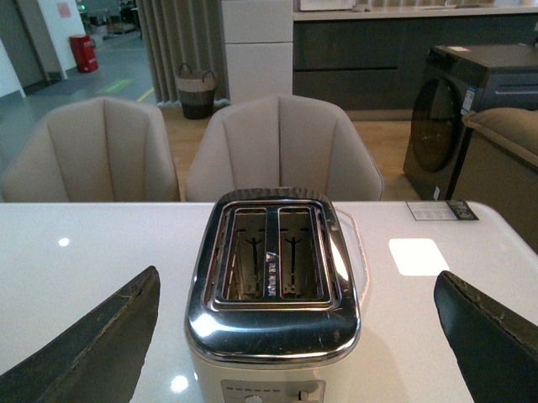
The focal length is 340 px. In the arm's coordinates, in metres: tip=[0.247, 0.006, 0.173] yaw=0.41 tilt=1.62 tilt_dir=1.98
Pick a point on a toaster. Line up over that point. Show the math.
Toaster: at (274, 320)
Where the gripper would land: below the picture
Offset right in the picture ≈ -0.009 m
Offset up in the picture ≈ 0.120 m
Picture right, in the arm's axes = (cos(yaw), sin(yaw)) = (cos(0.41), sin(0.41)) = (0.917, 0.399)
Picture up, in the arm's axes = (-sin(yaw), cos(yaw)) = (-0.399, 0.917)
Move = offset right * picture right + offset up * picture up = -0.009 * (0.917, 0.399) + 0.120 * (-0.399, 0.917) = (-0.056, 0.106) m
Target = tip + move = (0.247, 0.006) + (-0.056, 0.106) = (0.191, 0.112) m
Length of the move = sqrt((-0.056)^2 + 0.106^2) = 0.120 m
Already lined up (within 0.02 m)? 0.120 >= 0.02, so no
